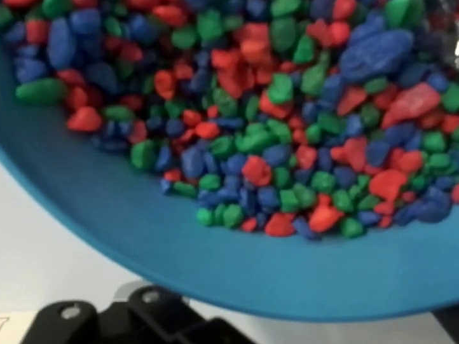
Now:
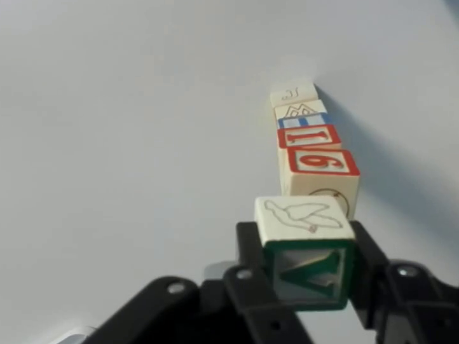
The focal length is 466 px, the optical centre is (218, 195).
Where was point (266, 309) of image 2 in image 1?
on the gripper
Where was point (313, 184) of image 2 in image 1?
out of view
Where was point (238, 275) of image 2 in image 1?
on the gripper
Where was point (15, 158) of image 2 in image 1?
out of view
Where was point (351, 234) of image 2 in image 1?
on the gripper
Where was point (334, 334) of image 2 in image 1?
out of view
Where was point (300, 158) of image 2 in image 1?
out of view
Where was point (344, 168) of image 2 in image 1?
out of view
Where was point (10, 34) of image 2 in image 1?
out of view
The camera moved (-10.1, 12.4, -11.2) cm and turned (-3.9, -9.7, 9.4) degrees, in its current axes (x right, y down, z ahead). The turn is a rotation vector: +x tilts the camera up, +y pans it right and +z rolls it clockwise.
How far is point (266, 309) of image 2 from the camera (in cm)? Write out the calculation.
Same point in image 1: it moves with the camera, so can't triangulate
Depth ≈ 10.3 cm
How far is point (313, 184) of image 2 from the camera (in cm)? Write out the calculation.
Same point in image 1: out of view, so can't triangulate
Depth ≈ 19.9 cm
